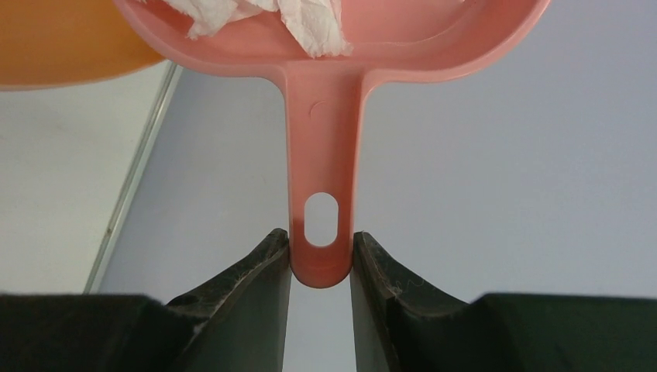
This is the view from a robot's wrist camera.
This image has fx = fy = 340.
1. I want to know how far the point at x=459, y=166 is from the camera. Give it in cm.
Maybe 32.3 cm.
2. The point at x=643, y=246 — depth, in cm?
I'd estimate 26.9 cm.
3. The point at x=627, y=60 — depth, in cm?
About 28.3 cm from the camera.
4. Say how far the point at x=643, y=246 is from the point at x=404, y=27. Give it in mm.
Just about 288 mm.
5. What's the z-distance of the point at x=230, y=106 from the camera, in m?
About 0.420 m.
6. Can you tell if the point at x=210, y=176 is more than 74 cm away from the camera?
nope
